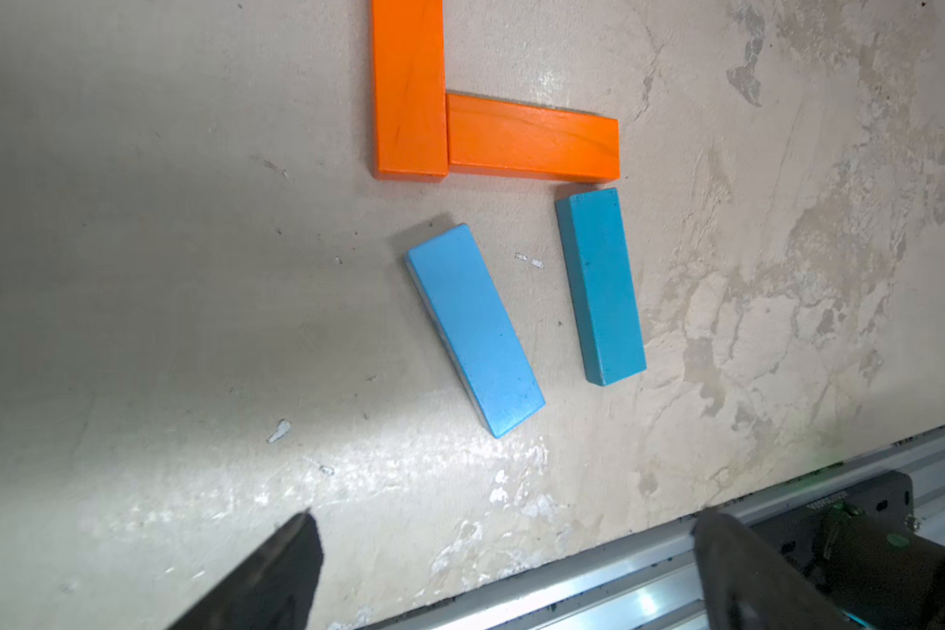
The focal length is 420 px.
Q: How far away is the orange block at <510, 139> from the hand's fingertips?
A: 14.5 cm away.
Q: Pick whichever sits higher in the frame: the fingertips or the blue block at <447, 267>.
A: In the frame, the blue block at <447, 267> appears higher than the fingertips.
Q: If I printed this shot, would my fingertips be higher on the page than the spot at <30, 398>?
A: No.
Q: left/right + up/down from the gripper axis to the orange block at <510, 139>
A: You'd move 0.5 cm left and 6.3 cm up.
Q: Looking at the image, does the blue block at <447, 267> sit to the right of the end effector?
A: no
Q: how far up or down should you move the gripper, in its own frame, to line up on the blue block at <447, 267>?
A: Move the gripper 2.1 cm up.
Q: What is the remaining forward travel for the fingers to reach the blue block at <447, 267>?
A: 9.7 cm.
